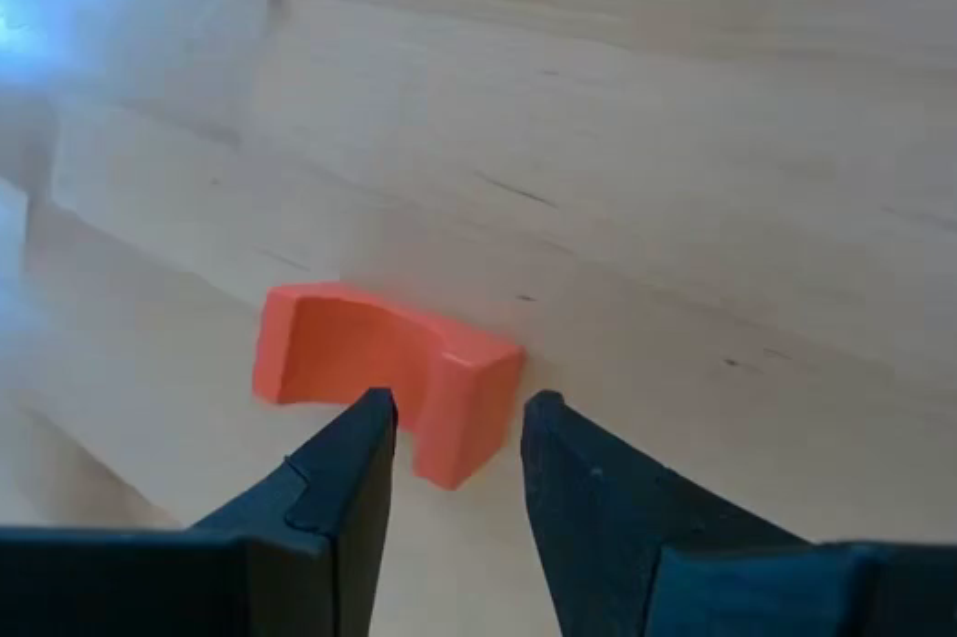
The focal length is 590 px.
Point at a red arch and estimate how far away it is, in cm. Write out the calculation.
Pixel: (384, 371)
Edges: (259, 340), (508, 424)
Span in pixels = sqrt((508 - 259)^2 + (424 - 340)^2) = 263 px
Real span ≈ 6.7 cm
Distance from the camera = focal length * real span / span in pixels = 590 * 6.7 / 263 = 15.0 cm
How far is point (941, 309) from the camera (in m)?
0.105
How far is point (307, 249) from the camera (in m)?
0.187
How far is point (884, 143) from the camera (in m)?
0.107
